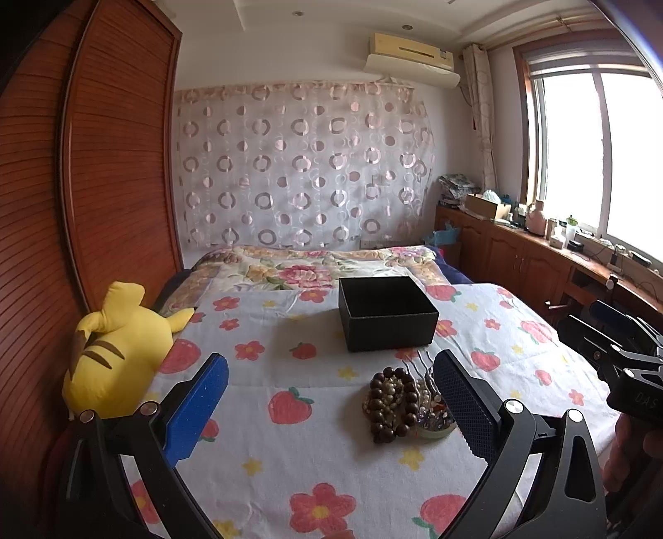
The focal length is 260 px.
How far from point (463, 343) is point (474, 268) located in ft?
5.586

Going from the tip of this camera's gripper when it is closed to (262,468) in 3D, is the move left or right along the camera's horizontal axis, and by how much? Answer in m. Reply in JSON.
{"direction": "left", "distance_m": 0.063}

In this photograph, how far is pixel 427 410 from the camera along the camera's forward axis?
0.225 m

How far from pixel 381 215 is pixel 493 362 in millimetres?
2048

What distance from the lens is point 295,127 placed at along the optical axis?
181.2 cm

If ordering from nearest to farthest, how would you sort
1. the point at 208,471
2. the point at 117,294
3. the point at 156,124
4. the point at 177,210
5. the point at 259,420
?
the point at 208,471 < the point at 259,420 < the point at 117,294 < the point at 156,124 < the point at 177,210

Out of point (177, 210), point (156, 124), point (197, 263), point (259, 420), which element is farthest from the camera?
point (177, 210)

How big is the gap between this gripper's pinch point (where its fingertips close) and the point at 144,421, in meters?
0.096

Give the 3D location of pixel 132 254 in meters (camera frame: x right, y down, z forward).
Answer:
(-0.779, -0.109, 0.775)

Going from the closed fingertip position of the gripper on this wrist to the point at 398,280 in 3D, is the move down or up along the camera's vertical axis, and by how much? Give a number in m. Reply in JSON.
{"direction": "up", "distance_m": 0.037}

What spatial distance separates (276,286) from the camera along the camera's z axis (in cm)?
110.6

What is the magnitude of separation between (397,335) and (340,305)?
4.48 inches

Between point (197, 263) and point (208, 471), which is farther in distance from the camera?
point (197, 263)

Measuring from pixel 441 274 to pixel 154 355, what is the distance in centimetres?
127.3

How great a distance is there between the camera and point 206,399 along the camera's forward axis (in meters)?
0.085

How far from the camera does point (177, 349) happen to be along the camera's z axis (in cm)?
32.6

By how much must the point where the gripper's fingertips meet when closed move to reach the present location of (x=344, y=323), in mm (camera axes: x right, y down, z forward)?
(20, 25, 240)

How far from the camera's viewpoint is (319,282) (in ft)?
3.839

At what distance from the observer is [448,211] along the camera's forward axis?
206.9 centimetres

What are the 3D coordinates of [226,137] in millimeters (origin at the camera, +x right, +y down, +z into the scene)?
(-873, -1203, 1752)

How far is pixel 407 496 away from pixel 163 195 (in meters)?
1.381

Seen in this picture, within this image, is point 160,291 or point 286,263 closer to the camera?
point 160,291

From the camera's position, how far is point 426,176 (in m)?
2.096

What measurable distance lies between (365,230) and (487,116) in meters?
1.616

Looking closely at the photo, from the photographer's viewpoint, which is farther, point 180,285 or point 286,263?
point 286,263

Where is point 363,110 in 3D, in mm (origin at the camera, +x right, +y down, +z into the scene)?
(276, -1459, 1808)

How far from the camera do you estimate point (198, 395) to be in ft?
0.261
